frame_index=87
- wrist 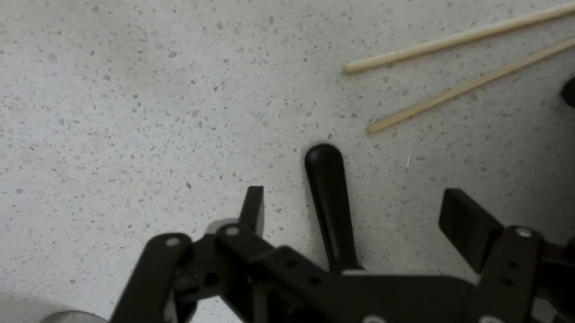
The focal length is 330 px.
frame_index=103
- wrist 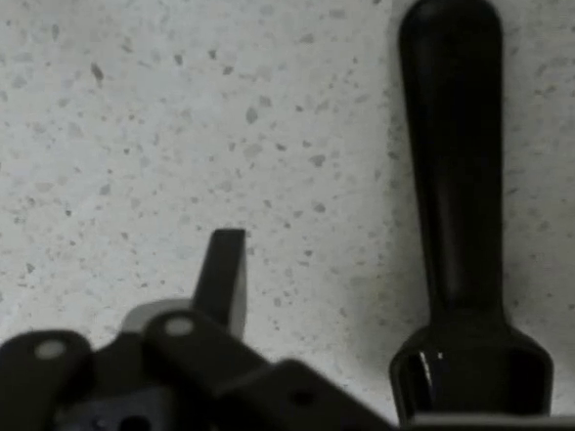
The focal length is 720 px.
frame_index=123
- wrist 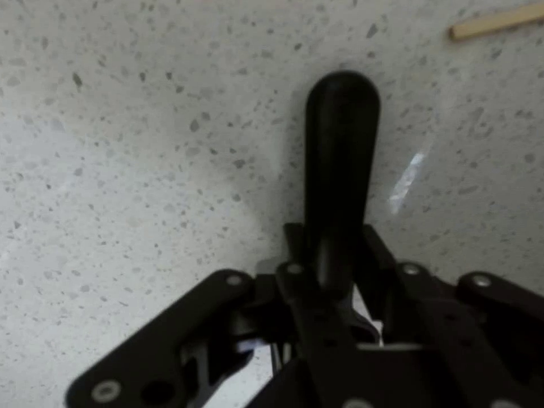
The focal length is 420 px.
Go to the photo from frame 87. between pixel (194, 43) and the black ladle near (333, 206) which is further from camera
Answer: The black ladle near (333, 206).
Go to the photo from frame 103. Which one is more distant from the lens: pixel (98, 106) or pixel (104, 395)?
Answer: Pixel (98, 106).
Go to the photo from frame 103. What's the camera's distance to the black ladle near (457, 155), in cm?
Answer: 17.7 cm.
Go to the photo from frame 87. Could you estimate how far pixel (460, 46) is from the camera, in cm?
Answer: 18.7 cm.
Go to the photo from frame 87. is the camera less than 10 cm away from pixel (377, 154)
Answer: No.
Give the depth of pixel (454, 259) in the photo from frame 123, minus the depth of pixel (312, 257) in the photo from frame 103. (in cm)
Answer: -3.1 cm.
